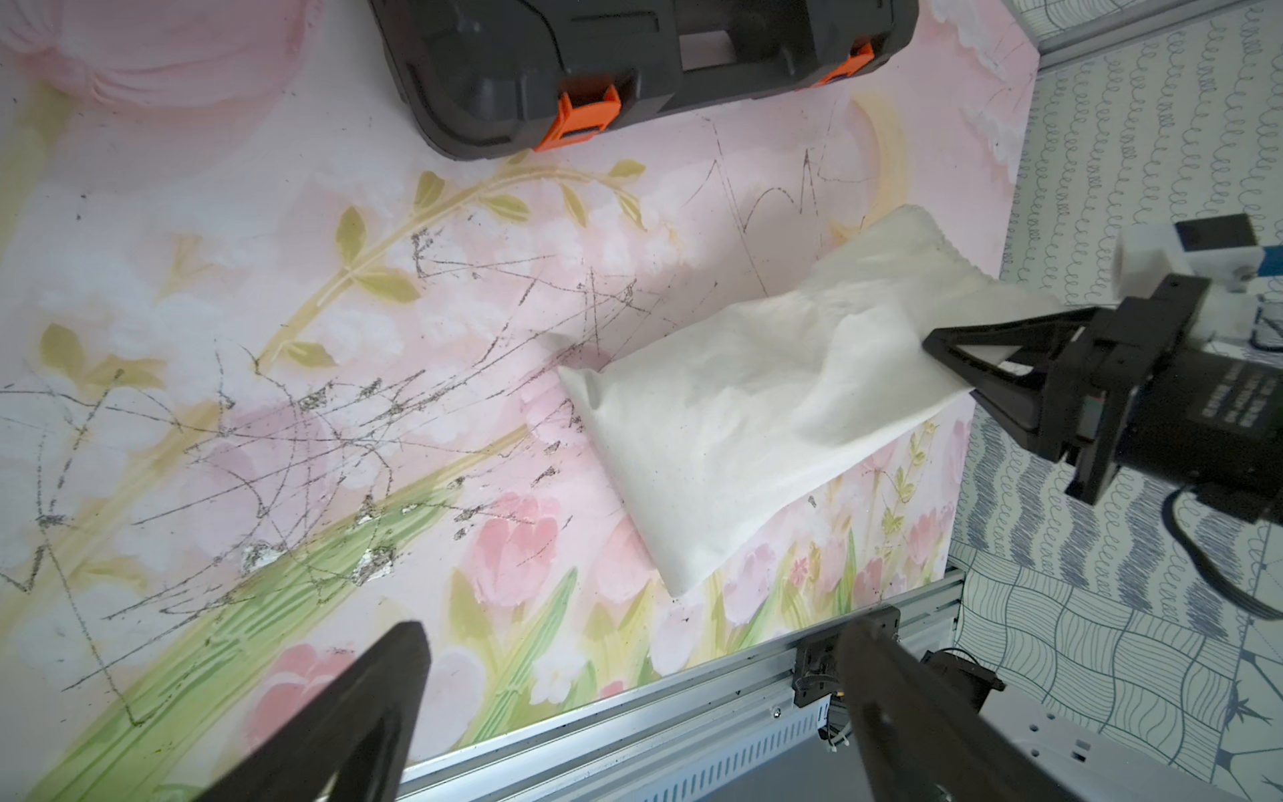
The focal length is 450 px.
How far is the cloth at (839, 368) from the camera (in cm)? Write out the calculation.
True span ≈ 28.4 cm
Opposite edges: (615, 484), (1004, 284)
Span in pixels = sqrt((1004 - 615)^2 + (484 - 284)^2) = 437 px
Distance from the camera = focal length * true span / span in pixels = 450 * 28.4 / 437 = 29.2 cm
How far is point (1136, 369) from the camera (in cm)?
18.8
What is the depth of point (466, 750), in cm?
29.8
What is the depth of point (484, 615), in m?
0.293
